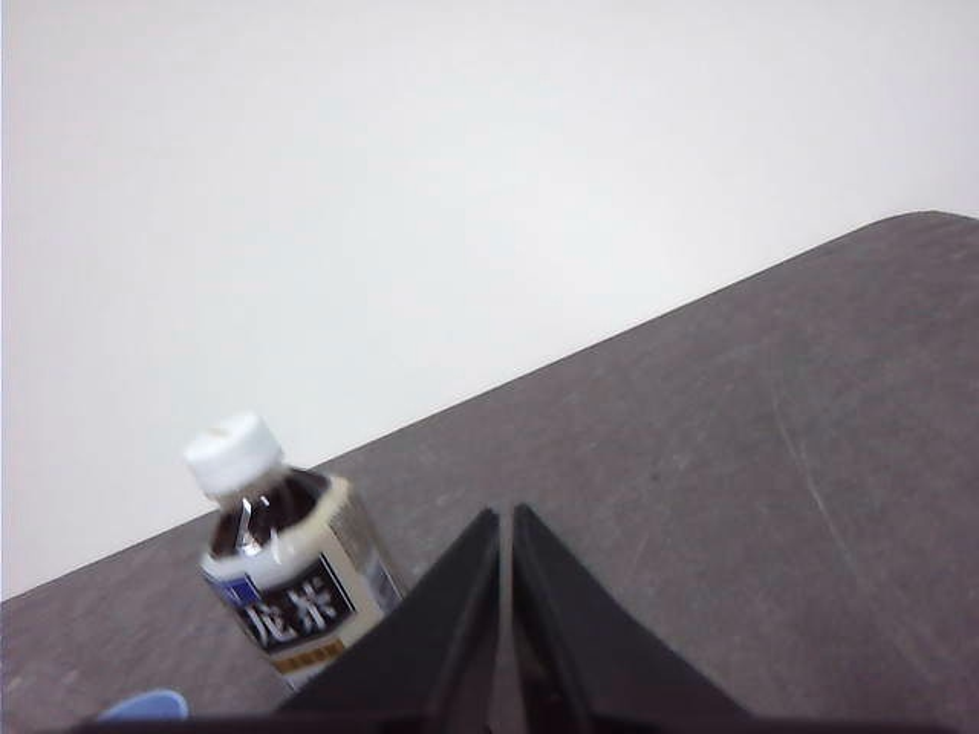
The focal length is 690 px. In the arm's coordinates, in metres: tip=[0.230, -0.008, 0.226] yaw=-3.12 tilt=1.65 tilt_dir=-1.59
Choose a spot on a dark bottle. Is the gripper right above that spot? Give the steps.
Dark bottle: at (283, 574)
Where the gripper would land: below the image
Gap right in the image ≈ -0.094 m
Gap up in the image ≈ 0.092 m
Image right, in the arm's axes = (cos(yaw), sin(yaw)) = (cos(-3.12), sin(-3.12)) = (-1.000, -0.022)
Image up, in the arm's axes = (-sin(yaw), cos(yaw)) = (0.022, -1.000)
Move = gap right * image right + gap up * image up = -0.094 * (-1.000, -0.022) + 0.092 * (0.022, -1.000) = (0.096, -0.090) m
Target = tip + move = (0.230, -0.008) + (0.096, -0.090) = (0.326, -0.098) m
Length of the move = sqrt(0.096^2 + (-0.090)^2) = 0.132 m
Lined up (within 0.02 m)? 0.132 >= 0.02, so no
